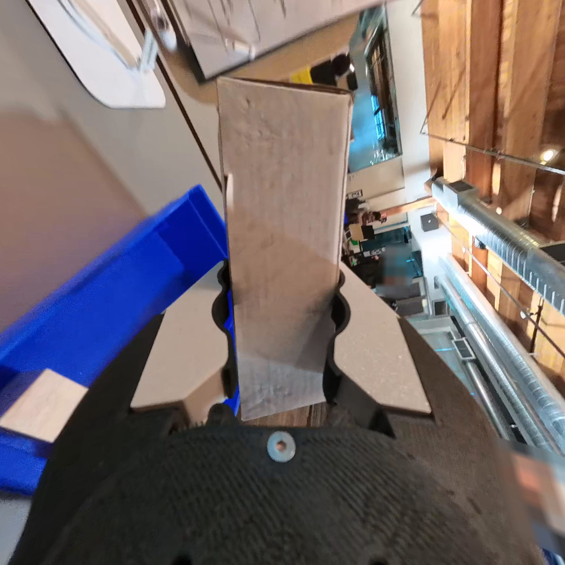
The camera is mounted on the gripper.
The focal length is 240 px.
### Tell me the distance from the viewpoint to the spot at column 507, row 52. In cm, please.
Around 350.1 centimeters

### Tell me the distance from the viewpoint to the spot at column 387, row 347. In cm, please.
Around 7.8 centimeters

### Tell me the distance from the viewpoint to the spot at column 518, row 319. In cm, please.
Around 448.7 centimeters

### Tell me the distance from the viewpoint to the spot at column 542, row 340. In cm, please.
Around 384.4 centimeters

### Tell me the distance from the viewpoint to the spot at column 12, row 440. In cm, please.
Around 17.8 centimeters

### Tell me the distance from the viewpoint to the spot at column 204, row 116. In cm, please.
Around 54.2 centimeters

